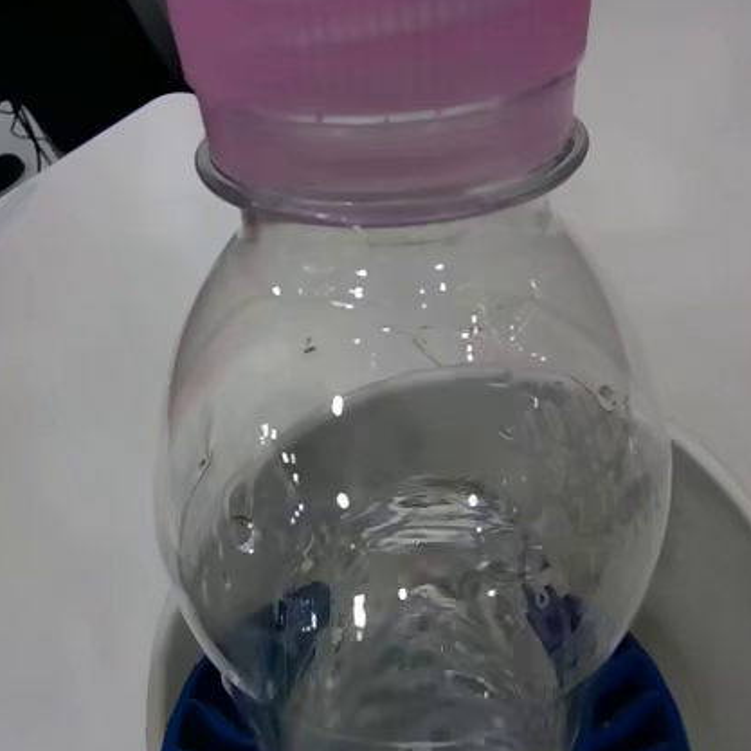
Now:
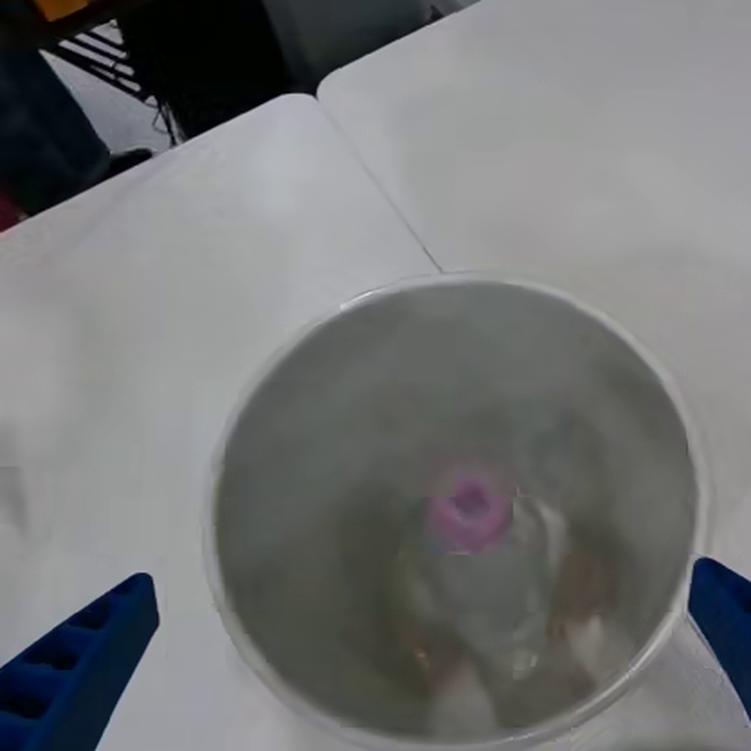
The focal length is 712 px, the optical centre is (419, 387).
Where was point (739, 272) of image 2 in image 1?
[709, 256]
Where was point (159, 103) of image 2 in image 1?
[15, 108]
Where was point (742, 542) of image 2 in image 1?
out of view
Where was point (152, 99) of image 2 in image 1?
[6, 105]
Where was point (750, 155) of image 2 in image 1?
[699, 118]
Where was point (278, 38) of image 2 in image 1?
[142, 21]
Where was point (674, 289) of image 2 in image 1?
[642, 282]
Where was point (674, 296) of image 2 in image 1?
[644, 291]
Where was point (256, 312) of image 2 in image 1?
[170, 365]
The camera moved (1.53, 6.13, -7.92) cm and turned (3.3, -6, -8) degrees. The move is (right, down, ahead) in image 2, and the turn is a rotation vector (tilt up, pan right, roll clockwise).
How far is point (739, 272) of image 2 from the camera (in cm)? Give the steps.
In image 1: (709, 256)
Lens distortion: small
Without the rotation = (709, 256) rotated by (-3.3, 6, 8) degrees = (811, 341)
Disparity in x = 811 - 739 = 72 px
Pixels from centre = 811 - 419 = 392 px
Depth = (focal length * move right - pixels from centre * move ahead) / disparity = (712 * 1.53 - 392 * (-7.92)) / 72 = (1089.36 - (-3104.64)) / 72 = 4194 / 72 = 58.2 cm
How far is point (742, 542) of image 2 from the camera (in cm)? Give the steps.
In image 1: out of view, so can't triangulate
Depth ~ 47.5 cm
